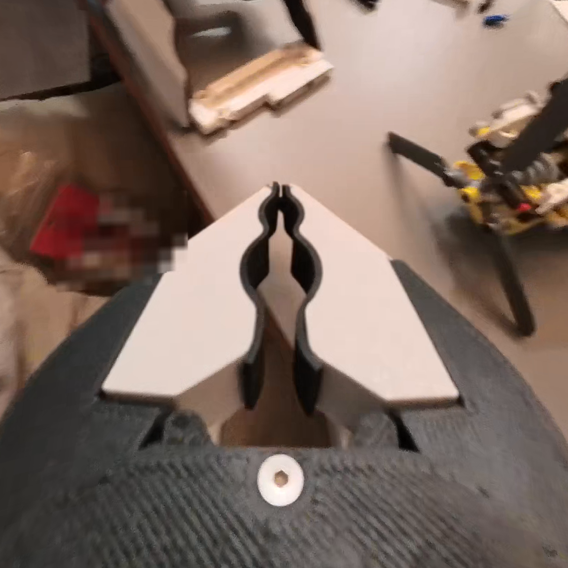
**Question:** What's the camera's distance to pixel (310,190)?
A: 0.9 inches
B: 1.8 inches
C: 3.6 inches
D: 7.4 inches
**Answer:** D

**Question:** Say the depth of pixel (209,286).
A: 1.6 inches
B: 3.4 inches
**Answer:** B

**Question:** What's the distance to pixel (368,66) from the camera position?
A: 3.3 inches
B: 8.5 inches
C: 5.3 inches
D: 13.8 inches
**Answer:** B

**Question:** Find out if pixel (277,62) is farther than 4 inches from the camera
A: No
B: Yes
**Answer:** B

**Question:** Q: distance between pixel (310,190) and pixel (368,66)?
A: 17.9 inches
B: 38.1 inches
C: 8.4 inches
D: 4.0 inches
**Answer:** D

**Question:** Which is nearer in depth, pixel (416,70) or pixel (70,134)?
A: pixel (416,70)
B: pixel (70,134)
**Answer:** A

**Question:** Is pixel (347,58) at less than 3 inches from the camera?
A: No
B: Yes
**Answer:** A

